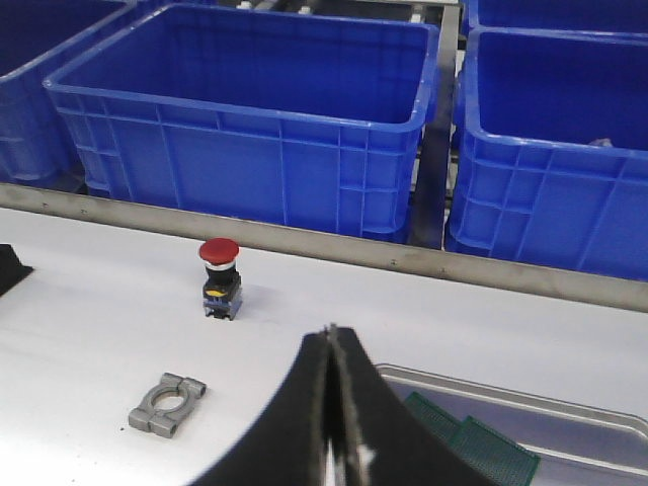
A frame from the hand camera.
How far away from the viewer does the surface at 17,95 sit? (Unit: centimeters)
59.5
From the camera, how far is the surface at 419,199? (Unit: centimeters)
64.2
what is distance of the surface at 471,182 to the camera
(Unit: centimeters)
51.4
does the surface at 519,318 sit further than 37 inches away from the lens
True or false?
False
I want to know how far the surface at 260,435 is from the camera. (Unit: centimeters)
7.4
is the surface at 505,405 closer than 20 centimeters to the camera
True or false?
False
